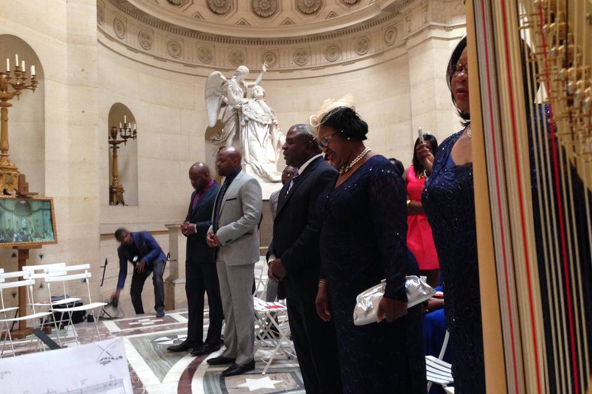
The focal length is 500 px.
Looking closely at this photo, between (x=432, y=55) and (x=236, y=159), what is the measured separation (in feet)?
27.2

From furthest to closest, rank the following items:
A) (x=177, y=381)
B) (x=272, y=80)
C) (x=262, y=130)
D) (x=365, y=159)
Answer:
1. (x=272, y=80)
2. (x=262, y=130)
3. (x=177, y=381)
4. (x=365, y=159)

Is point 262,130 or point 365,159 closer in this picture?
point 365,159

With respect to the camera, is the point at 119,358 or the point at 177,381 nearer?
the point at 119,358

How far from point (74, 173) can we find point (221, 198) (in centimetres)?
507

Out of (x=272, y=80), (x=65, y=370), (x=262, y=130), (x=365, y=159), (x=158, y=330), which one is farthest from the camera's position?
(x=272, y=80)

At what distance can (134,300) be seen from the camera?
7781 millimetres

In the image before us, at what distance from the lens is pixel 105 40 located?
10961 millimetres

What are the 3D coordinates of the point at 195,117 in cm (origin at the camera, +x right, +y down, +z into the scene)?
(-268, -213, 1327)

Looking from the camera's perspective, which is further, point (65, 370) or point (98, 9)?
point (98, 9)

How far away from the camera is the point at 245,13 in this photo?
14086 millimetres

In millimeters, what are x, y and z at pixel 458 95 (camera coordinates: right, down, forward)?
(455, -284, 1396)

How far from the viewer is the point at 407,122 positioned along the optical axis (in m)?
12.5

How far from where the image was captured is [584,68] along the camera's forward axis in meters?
0.77

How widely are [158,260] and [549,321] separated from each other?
24.1 feet

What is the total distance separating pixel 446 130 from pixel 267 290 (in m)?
8.55

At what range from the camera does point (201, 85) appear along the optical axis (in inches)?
529

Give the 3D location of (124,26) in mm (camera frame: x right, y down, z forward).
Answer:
(-3998, -3998, 11648)

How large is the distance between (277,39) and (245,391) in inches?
468

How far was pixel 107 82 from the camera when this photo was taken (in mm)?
11070

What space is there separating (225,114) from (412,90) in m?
4.61

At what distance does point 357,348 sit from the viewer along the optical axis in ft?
6.75

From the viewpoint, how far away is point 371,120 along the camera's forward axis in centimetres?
1335
